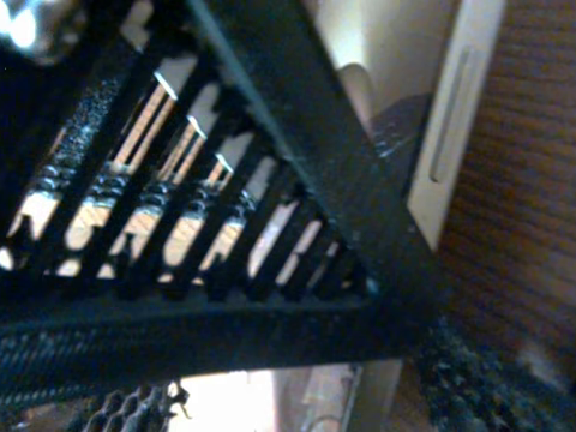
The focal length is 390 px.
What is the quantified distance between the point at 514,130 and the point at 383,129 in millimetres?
33

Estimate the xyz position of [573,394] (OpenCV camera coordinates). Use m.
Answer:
(0.059, 0.037, 0.081)

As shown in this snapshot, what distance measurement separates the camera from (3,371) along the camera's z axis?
0.037 metres

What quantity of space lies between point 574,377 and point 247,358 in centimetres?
7.3

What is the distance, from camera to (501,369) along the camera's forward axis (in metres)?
0.068

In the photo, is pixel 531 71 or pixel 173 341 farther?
pixel 531 71

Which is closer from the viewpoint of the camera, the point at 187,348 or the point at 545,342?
the point at 187,348

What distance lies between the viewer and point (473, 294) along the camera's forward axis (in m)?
0.096

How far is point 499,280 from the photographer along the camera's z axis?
92mm

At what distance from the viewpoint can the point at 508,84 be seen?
0.308 feet

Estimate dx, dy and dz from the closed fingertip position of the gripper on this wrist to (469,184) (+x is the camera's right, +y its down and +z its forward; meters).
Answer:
(0.048, -0.042, 0.003)

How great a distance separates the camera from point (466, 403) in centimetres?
7.6

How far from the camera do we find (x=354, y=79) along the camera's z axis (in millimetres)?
119

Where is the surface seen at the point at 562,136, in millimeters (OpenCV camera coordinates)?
(60, -18, 86)

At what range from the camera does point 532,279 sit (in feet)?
0.287

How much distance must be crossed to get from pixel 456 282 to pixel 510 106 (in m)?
0.045

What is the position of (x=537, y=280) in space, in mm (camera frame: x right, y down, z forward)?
(55, 14, 87)

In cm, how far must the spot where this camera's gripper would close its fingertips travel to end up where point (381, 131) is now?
6.8

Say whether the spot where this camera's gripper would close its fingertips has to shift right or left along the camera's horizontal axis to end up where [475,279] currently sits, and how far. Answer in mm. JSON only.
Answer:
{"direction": "right", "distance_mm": 48}

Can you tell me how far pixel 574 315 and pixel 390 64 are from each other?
0.077 m

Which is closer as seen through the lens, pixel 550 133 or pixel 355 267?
pixel 355 267

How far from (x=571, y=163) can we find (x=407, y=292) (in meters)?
0.054

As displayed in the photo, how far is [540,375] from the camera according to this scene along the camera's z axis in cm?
8.5

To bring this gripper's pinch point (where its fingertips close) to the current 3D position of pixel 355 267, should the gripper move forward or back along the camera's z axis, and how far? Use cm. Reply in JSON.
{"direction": "back", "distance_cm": 3.8}
